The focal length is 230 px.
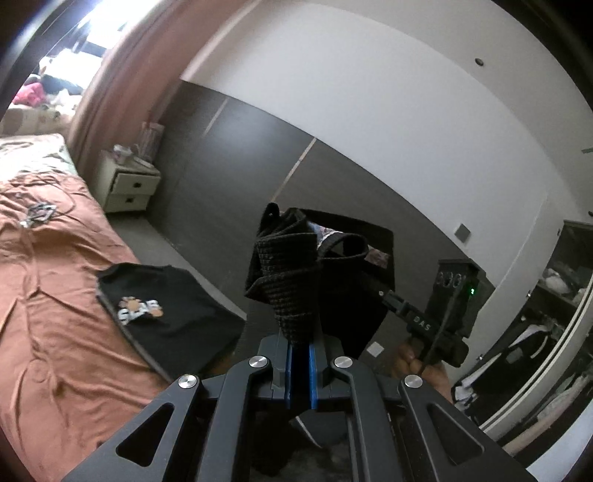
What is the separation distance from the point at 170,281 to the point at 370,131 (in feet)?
3.789

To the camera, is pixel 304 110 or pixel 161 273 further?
pixel 304 110

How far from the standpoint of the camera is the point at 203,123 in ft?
4.059

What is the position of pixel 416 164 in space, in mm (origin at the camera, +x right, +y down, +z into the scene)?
(624, -487, 1019)

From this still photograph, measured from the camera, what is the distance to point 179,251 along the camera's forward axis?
1.423m

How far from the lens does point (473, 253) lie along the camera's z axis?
1.023 metres

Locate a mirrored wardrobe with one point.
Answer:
(537, 334)

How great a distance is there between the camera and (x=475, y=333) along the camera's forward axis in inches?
41.43

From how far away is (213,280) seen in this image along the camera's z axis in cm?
140.1

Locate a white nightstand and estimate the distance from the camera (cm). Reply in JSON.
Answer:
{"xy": [128, 185], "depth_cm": 110.9}

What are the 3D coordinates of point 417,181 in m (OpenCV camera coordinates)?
(0.631, -0.395, 1.035)

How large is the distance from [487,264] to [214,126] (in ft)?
6.281

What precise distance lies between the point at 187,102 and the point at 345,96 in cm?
111.9

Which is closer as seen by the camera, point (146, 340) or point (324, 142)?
point (146, 340)

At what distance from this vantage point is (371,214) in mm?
1129

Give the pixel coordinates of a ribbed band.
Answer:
(285, 274)

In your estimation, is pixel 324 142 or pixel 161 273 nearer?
pixel 161 273

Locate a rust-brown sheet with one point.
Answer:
(48, 297)

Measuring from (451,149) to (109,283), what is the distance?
1.545 m

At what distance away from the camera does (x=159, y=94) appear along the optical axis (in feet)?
3.648

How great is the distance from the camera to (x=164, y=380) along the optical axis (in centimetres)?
35.8
